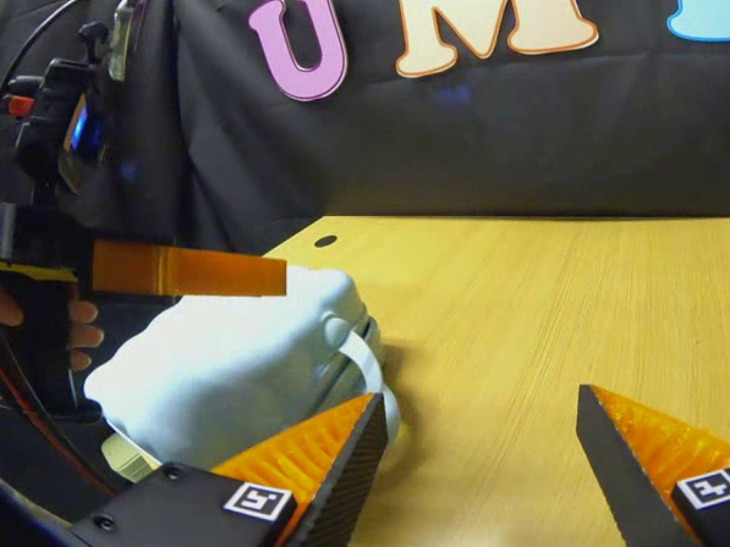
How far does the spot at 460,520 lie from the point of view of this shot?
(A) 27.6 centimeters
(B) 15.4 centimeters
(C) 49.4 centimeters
(A)
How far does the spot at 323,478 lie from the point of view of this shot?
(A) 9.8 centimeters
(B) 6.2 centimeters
(A)
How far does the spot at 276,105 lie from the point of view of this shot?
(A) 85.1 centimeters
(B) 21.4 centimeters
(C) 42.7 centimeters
(A)
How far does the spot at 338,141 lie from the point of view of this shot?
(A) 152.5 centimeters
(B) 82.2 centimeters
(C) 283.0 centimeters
(B)
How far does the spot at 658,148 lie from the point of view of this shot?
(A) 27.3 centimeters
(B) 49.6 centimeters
(B)
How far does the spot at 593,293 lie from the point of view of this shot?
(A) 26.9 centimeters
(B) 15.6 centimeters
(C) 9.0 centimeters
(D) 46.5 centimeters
(D)
